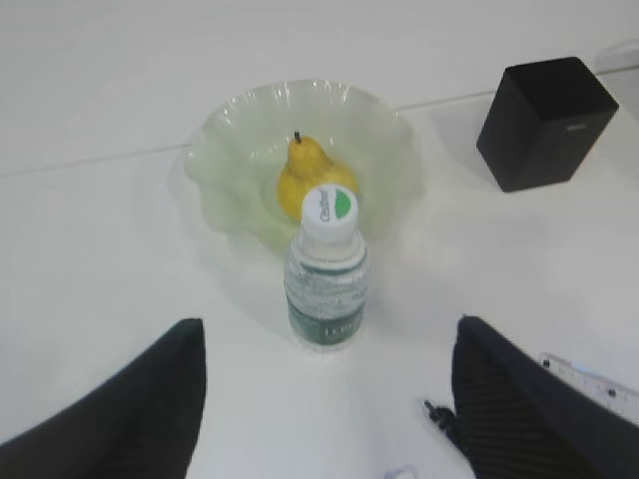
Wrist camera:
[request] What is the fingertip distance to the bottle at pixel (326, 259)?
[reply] Around 16.9 cm, I'd say.
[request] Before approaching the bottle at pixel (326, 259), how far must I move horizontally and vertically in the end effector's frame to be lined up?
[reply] Move the gripper 0.1 cm to the right and 5.1 cm down.
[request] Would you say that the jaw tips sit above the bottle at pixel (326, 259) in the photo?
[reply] No.
